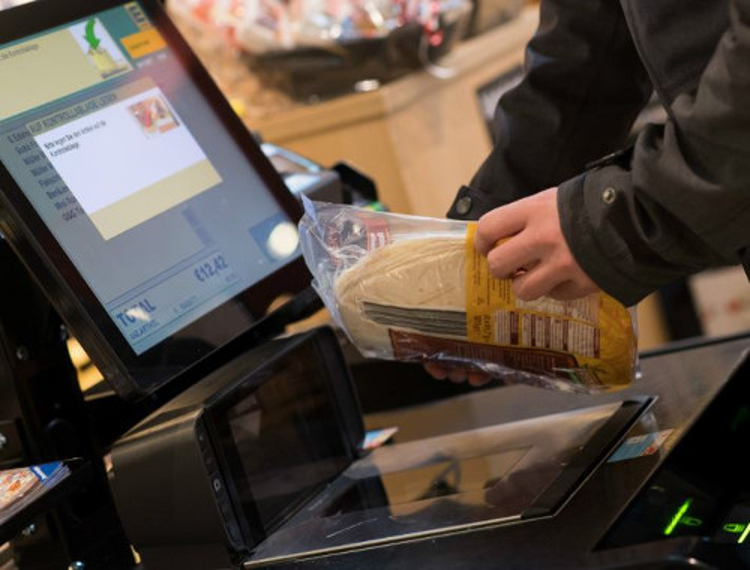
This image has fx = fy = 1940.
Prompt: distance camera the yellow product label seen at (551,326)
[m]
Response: I'd estimate 1.75 metres.

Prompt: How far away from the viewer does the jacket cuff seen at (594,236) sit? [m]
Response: It's 1.64 metres away.

